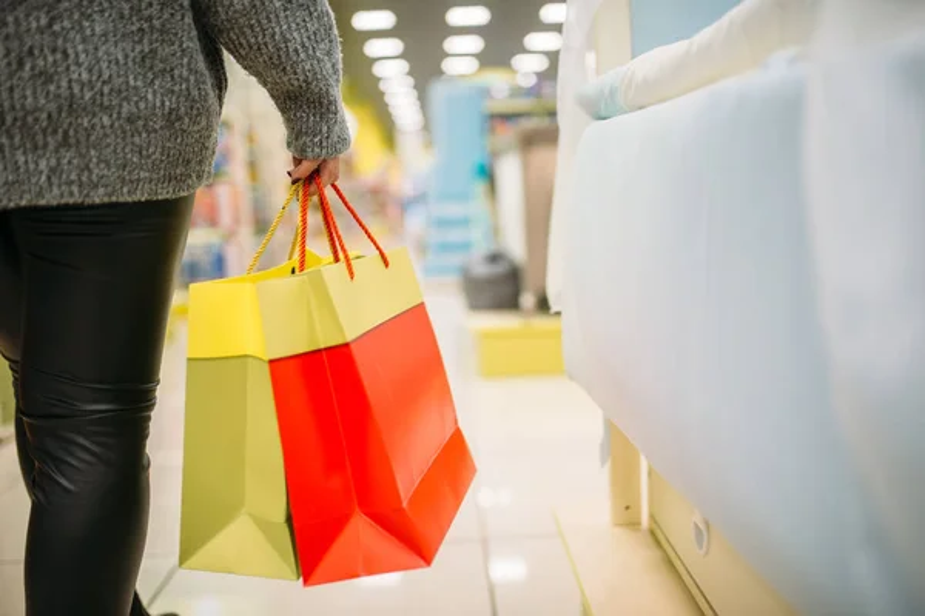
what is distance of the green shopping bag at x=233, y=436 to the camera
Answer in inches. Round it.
55
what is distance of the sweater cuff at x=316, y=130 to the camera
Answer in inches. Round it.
54
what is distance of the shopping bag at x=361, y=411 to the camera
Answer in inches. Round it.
53
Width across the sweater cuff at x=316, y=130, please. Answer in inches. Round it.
3
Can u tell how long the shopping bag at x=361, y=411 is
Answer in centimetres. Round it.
48
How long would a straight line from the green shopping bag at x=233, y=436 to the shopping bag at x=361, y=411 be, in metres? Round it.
0.17
